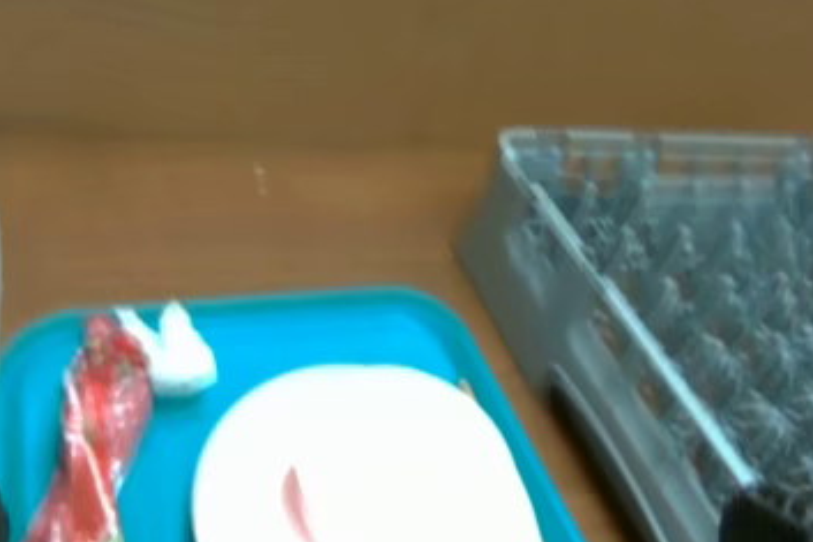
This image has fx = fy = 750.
Moving the white plate @ x=388, y=453 toward the teal tray @ x=422, y=324: up or down, as seen in the picture?
up

In this photo, is the white plate @ x=388, y=453 on the left or the right side of the gripper?
right

gripper right or left of the crumpled white paper @ x=176, y=349?
right

Is the teal tray @ x=422, y=324 farther from the camera than the red wrapper @ x=90, y=464? Answer farther if so, closer if not.
farther

